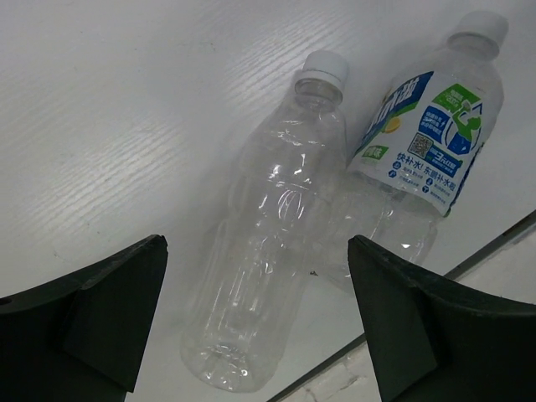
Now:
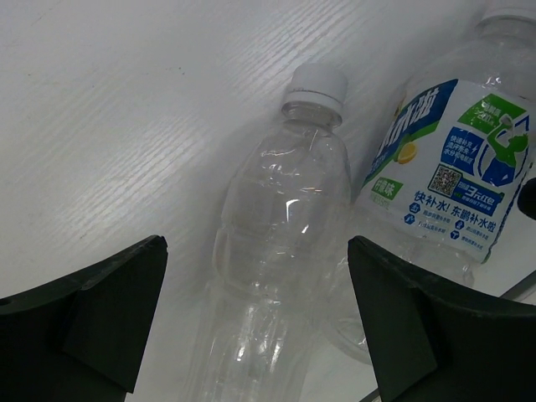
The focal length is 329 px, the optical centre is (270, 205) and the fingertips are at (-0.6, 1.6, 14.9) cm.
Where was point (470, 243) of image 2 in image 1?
[436, 197]
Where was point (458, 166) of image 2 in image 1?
[430, 135]
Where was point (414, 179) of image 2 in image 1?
[397, 144]
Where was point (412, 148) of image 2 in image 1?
[397, 121]
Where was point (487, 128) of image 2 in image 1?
[452, 109]
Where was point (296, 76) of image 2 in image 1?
[308, 59]
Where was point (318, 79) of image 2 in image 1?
[326, 62]
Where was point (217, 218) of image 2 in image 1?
[233, 172]
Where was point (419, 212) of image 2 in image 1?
[400, 168]
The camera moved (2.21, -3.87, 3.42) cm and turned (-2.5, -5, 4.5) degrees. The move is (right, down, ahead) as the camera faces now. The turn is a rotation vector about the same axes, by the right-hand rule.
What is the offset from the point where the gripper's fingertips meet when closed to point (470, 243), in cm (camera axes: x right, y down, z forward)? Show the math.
Same point in image 1: (436, 197)
Lens distortion: small
Corrected for the turn = (436, 197) rotated by (2.5, 5, -4.5) degrees = (473, 167)
Shift in y = 167 - 243 = -76 px
Pixels from centre = 167 - 205 = -38 px
Depth = (focal length × move down - pixels from centre × move ahead) / shift = (329 × (-3.87) - (-38) × 3.42) / (-76) = (-1273.23 - (-129.96)) / (-76) = -1143.27 / (-76) = 15.0 cm
Right of the camera = (x - centre x) × depth / focal length = (470 - 270) × 15.0 / 329 = 9.1 cm
Down from the camera = (y - centre y) × depth / focal length = (243 - 205) × 15.0 / 329 = 1.7 cm
From the fingertips = (right, down, depth) - fingertips = (9.1, 1.7, 15.0) - (-0.6, 1.6, 14.9) = (9.7, 0.1, 0.1) cm
Would the fingertips close on that exact spot? no
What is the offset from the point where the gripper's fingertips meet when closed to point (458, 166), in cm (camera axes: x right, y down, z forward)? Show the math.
Same point in image 1: (430, 135)
Lens distortion: small
Corrected for the turn = (430, 135) rotated by (2.5, 5, -4.5) degrees = (462, 102)
Shift in y = 102 - 166 = -64 px
Pixels from centre = 102 - 205 = -103 px
Depth = (focal length × move down - pixels from centre × move ahead) / shift = (329 × (-3.87) - (-103) × 3.42) / (-64) = (-1273.23 - (-352.26)) / (-64) = -920.97 / (-64) = 14.4 cm
Right of the camera = (x - centre x) × depth / focal length = (458 - 270) × 14.4 / 329 = 8.2 cm
Down from the camera = (y - centre y) × depth / focal length = (166 - 205) × 14.4 / 329 = -1.7 cm
From the fingertips = (right, down, depth) - fingertips = (8.2, -1.7, 14.4) - (-0.6, 1.6, 14.9) = (8.8, -3.3, -0.5) cm
Would the fingertips close on that exact spot? no
